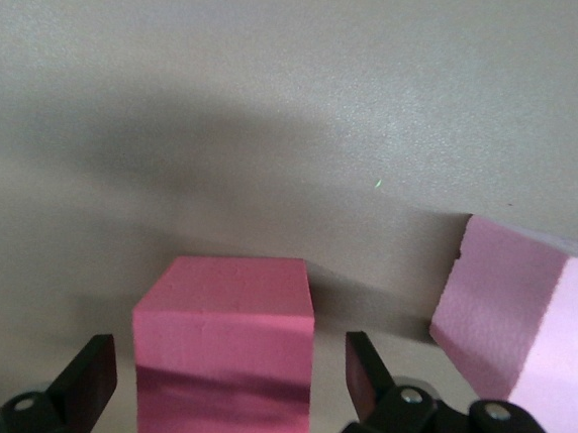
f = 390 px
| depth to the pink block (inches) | 4.9 |
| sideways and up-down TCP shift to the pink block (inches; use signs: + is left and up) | [-3.7, +0.8] |
